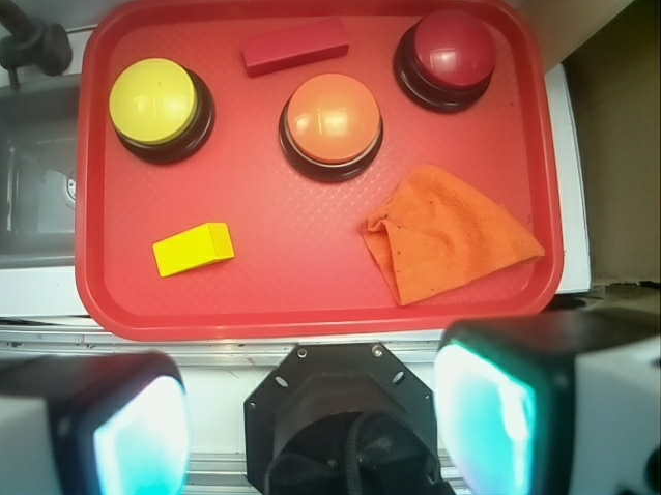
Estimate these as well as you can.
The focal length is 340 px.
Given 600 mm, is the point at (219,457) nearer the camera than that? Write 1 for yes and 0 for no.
1
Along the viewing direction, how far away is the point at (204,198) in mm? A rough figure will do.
approximately 284 mm
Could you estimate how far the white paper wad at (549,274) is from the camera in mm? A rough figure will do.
The camera can't see the white paper wad from here.
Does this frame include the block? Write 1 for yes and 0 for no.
1
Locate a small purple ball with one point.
I don't see a small purple ball.
